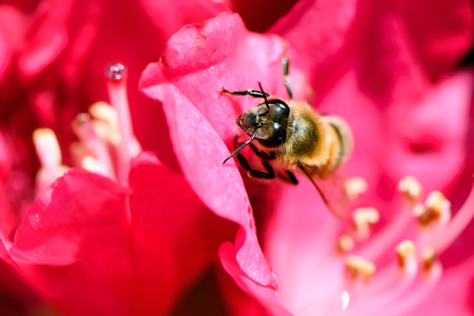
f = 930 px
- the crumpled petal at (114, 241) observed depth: 63 mm
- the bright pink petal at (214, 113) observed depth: 62 mm
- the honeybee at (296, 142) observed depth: 67 mm
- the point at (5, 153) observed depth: 76 mm
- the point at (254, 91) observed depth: 65 mm
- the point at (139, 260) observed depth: 65 mm
